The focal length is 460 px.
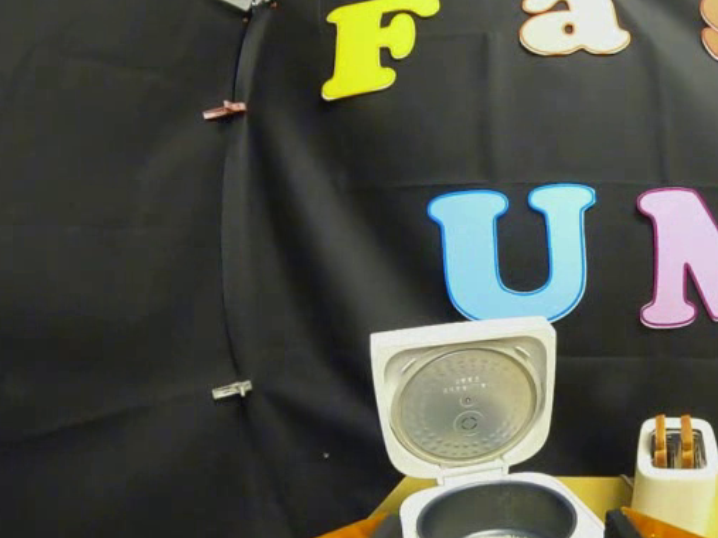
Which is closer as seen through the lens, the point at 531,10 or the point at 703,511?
the point at 703,511

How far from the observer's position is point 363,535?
4.71 inches

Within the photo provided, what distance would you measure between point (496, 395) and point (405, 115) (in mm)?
683

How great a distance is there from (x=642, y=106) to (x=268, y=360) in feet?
3.417

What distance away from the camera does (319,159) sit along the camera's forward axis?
3.325 ft

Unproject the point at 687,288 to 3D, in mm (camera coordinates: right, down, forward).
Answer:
(603, 28, 679)

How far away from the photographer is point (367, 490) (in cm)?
102.8

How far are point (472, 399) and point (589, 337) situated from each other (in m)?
0.363

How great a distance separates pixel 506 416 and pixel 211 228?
80.1cm

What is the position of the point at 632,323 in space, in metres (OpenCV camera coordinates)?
(0.513, 0.112, 0.737)

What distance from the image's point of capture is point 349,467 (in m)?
1.037

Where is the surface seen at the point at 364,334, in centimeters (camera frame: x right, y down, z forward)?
(1.0, 16.0, 97.2)

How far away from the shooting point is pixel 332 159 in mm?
1002

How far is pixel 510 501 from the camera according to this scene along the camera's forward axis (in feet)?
1.746

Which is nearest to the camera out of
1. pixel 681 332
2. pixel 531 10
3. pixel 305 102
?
pixel 681 332

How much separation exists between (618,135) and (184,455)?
1160 millimetres

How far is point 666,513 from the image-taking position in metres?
0.433

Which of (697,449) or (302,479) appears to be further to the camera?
(302,479)

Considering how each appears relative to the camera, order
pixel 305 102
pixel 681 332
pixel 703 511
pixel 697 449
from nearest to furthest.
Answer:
pixel 703 511 < pixel 697 449 < pixel 681 332 < pixel 305 102

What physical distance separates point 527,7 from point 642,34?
0.852 feet

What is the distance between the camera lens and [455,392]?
564mm

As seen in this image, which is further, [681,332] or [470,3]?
[470,3]

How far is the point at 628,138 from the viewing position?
0.734m
